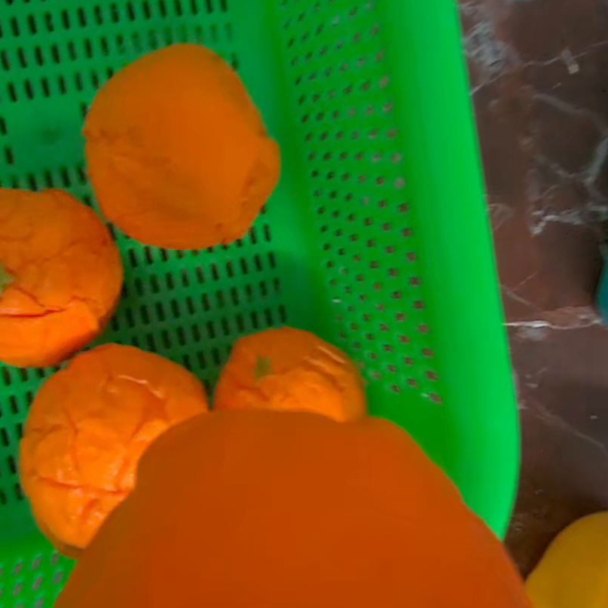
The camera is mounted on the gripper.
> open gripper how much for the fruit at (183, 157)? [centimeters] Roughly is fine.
6 cm
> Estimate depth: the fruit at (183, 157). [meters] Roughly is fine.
0.16 m
